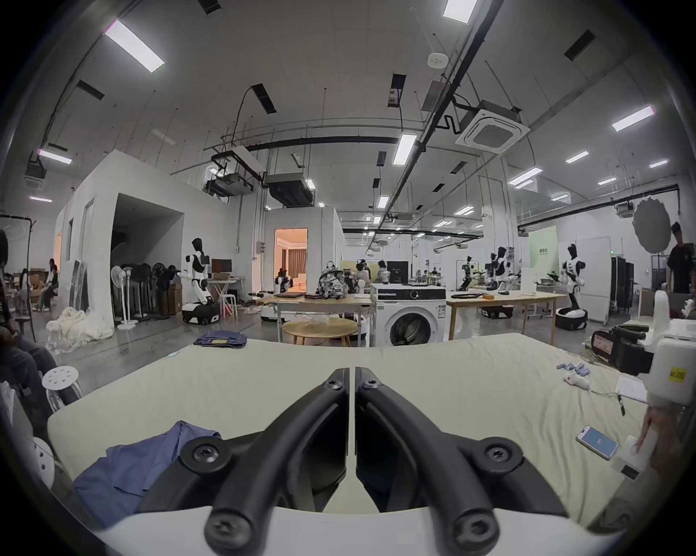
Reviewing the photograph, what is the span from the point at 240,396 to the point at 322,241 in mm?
6228

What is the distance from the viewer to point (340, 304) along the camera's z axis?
5.530 feet

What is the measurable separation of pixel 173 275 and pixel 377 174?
8153 mm

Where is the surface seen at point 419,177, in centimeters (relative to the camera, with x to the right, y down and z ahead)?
(319.8, -451.5, 820.5)

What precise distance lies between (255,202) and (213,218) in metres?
1.449

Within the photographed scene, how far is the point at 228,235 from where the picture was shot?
5.546 meters

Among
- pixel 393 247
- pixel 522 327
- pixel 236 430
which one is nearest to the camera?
pixel 236 430

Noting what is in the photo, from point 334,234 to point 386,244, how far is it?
9.186 ft

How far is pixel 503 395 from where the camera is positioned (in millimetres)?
497

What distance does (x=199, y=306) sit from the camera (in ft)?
9.812

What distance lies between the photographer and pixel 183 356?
2.301ft

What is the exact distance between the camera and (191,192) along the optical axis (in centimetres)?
388.8

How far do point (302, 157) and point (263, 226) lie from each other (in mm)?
3068

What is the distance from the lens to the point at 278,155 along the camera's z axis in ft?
21.294

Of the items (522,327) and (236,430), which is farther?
(522,327)

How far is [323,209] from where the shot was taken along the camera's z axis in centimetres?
652.5

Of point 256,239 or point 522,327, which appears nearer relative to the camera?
point 522,327

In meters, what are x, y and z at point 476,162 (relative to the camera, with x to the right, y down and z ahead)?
(4.860, -4.397, 6.045)

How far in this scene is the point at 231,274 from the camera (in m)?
5.784

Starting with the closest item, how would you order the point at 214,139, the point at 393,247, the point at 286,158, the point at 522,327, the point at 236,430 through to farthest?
the point at 236,430, the point at 522,327, the point at 214,139, the point at 286,158, the point at 393,247

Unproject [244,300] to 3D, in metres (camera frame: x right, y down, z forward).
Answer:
(-3.082, 0.658, 5.645)

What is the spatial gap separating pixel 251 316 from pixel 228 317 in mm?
488

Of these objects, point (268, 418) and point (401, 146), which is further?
point (401, 146)
